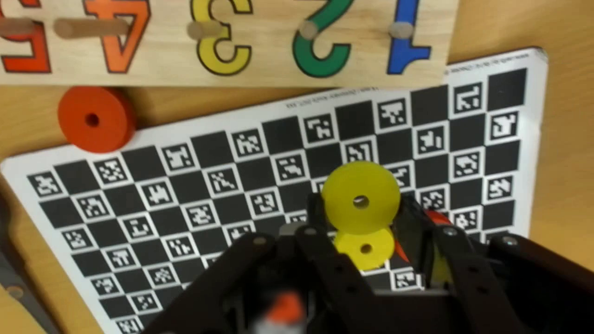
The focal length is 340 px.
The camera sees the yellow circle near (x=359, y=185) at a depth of 15cm.
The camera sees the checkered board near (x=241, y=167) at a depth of 19cm.
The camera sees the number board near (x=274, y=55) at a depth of 16cm.
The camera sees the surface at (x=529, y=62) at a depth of 17cm.
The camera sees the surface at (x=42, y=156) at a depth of 19cm.
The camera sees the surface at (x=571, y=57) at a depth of 18cm.
